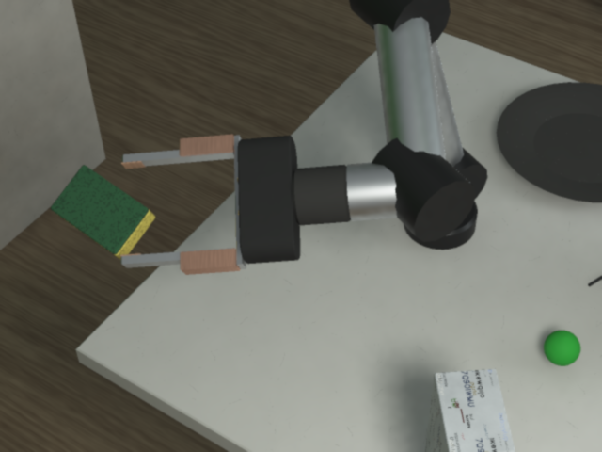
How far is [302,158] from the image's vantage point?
4.964 feet

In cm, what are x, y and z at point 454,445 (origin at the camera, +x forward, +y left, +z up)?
(98.3, -14.4, -20.5)

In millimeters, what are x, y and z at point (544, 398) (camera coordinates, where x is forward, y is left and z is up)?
(1223, -283, -201)

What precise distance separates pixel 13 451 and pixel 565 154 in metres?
1.190

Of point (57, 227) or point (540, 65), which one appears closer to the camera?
point (57, 227)

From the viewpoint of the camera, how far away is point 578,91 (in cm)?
157.9

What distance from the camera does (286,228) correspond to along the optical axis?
101.9 centimetres

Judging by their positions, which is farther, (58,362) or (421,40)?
(58,362)

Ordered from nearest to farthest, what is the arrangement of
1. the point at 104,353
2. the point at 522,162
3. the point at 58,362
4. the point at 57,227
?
the point at 104,353, the point at 522,162, the point at 58,362, the point at 57,227

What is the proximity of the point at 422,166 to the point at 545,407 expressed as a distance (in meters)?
0.378

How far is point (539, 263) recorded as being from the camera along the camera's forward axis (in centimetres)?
136.6

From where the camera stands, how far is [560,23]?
292.5cm

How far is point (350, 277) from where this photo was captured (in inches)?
53.42

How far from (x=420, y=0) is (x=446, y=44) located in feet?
2.113

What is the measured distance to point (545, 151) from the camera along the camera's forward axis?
1.507 m

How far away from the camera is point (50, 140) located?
2370 mm

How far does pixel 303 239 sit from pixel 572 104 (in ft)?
1.566

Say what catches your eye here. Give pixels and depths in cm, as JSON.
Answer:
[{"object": "sponge", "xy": [102, 212], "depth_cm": 106.2}]
